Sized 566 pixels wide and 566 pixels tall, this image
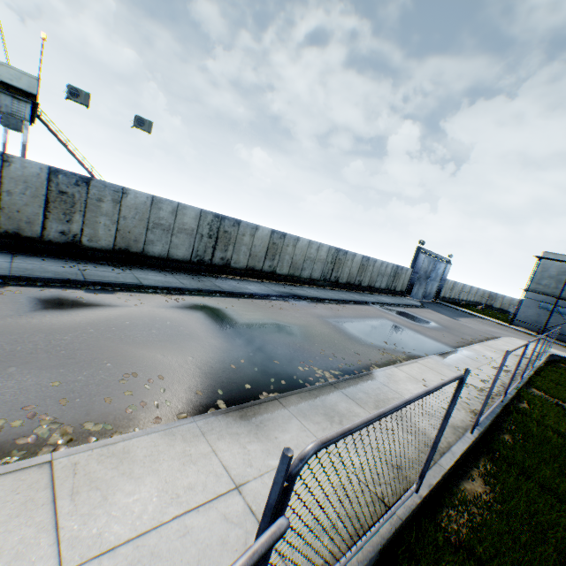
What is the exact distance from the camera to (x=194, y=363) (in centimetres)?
687

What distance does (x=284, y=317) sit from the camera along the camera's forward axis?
12.8 meters

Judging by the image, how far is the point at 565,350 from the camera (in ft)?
92.9

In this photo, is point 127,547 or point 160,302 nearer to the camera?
point 127,547

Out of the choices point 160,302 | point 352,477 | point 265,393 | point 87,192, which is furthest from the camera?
point 87,192

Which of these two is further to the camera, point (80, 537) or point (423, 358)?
point (423, 358)

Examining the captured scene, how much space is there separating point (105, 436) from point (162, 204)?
11394 millimetres

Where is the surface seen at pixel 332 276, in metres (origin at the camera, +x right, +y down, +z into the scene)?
(4.19, -0.56, 23.72)

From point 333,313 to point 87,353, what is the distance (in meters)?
12.3

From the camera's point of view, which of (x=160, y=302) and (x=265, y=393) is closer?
(x=265, y=393)

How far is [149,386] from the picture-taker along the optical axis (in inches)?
220

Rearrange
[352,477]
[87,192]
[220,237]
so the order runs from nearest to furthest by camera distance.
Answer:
1. [352,477]
2. [87,192]
3. [220,237]

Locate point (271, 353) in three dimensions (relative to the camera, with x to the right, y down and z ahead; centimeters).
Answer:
(-37, 215, 866)

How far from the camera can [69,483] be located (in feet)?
10.7

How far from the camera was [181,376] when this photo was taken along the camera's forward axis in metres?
6.23

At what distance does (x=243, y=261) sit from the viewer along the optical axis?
1742 cm

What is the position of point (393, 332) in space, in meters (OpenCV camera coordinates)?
(6.12, 2.73, 15.73)

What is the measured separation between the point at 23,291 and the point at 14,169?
16.5ft

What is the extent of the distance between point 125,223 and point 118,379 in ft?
30.5

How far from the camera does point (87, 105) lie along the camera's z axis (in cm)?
1301

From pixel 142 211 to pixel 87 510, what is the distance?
1225 cm

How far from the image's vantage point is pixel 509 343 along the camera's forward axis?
21734mm

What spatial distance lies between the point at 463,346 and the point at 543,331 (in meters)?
28.1
